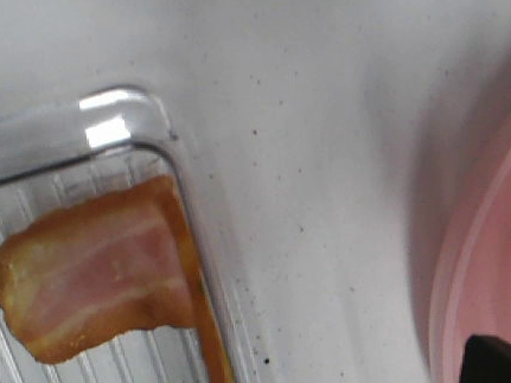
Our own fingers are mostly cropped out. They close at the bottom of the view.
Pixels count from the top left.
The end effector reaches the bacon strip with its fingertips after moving 4cm to the left, 0cm up and 6cm forward.
